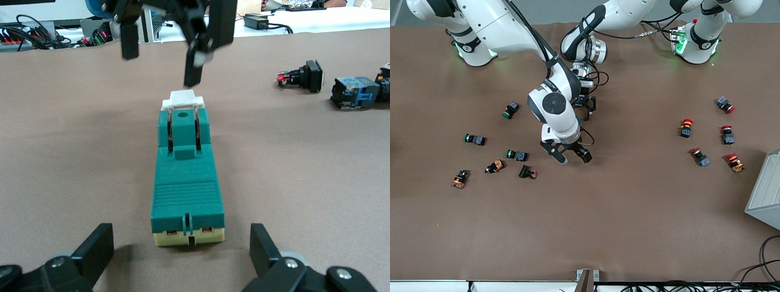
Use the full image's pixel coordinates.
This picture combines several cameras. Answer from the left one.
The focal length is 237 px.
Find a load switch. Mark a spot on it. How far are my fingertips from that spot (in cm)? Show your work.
Where the fingertips would meet: pixel (181, 238), depth ≈ 16.4 cm
Load switch: pixel (185, 183), depth ≈ 15.4 cm
Ahead = object depth − fingertip depth = 15.4 − 16.4 = -1.0 cm
Right of the fingertips ≈ 0.3 cm
Down from the fingertips ≈ -4.0 cm
Total distance = √(ahead² + right² + down²) = √((-1.0)² + 0.3² + (-4.0)²) = 4.1 cm
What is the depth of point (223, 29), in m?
0.203
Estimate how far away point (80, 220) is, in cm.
17.0
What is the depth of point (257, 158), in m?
0.223
